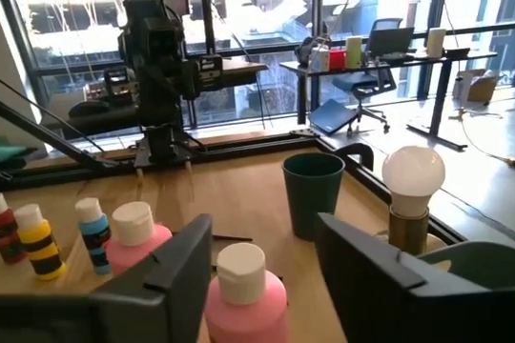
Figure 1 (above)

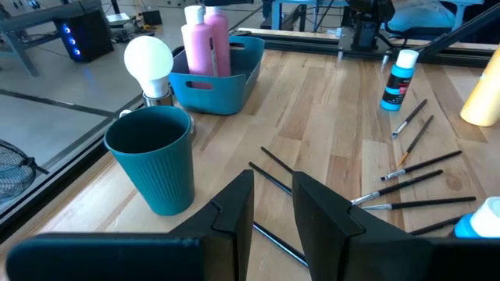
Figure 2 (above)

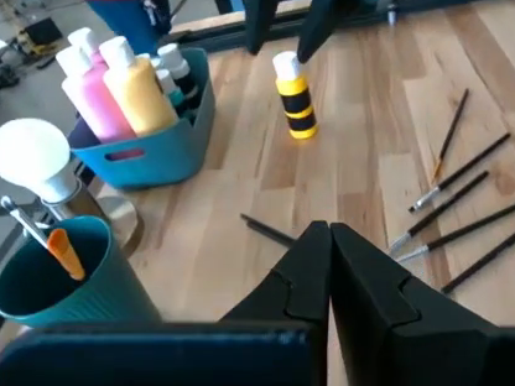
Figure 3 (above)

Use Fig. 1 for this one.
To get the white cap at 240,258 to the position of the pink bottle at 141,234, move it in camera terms 71 millimeters to the left, 2 millimeters up and 53 millimeters forward.
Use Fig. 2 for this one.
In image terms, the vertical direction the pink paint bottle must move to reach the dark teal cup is down.
